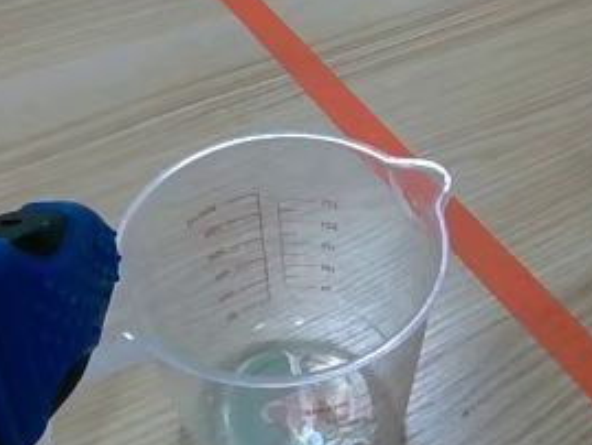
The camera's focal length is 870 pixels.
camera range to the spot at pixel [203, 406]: 23 centimeters
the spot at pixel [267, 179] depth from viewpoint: 28 centimeters
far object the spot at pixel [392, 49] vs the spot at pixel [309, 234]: The spot at pixel [392, 49]
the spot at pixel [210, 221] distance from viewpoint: 28 centimeters
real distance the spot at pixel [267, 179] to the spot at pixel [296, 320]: 6 centimeters
